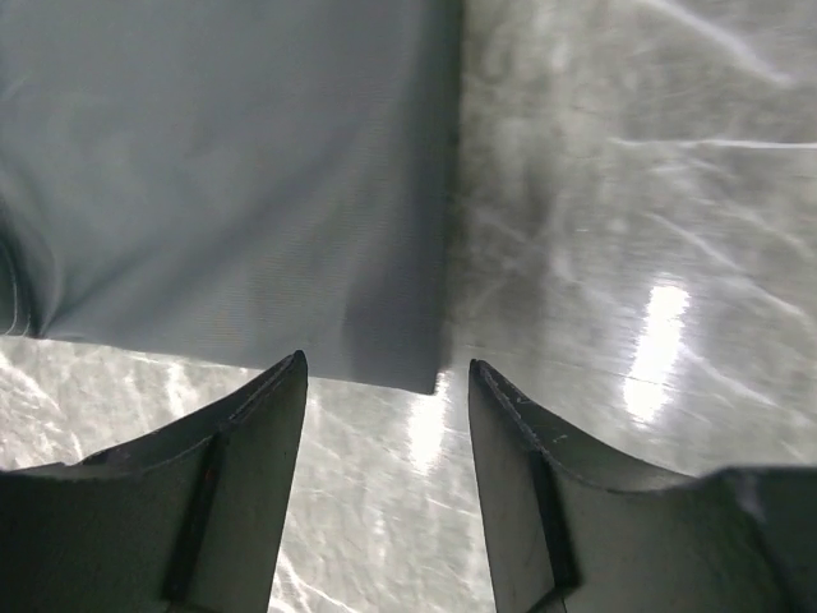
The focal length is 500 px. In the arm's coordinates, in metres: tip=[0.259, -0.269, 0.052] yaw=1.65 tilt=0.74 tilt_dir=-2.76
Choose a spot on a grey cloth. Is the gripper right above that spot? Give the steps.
Grey cloth: at (227, 169)
Going straight down, the gripper lands at: (420, 338)
Error right in the picture ≈ -0.076 m
Error up in the picture ≈ 0.062 m
Picture right, in the arm's axes = (cos(yaw), sin(yaw)) = (cos(1.65), sin(1.65)) = (-0.079, 0.997)
Picture up, in the arm's axes = (-sin(yaw), cos(yaw)) = (-0.997, -0.079)
Move = error right · picture right + error up · picture up = -0.076 · (-0.079, 0.997) + 0.062 · (-0.997, -0.079) = (-0.056, -0.081) m
Target = tip + move = (0.259, -0.269) + (-0.056, -0.081) = (0.203, -0.350) m
Distance to move = √((-0.056)² + (-0.081)²) = 0.098 m
Lined up (within 0.02 m)? 0.098 ≥ 0.02, so no
